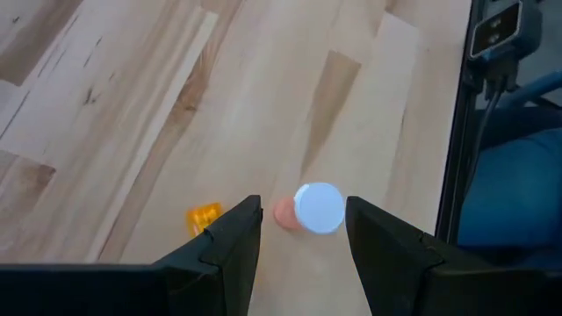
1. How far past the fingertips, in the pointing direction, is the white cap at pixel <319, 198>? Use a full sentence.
To be level with the white cap at pixel <319, 198>, the gripper must still advance 2.4cm.
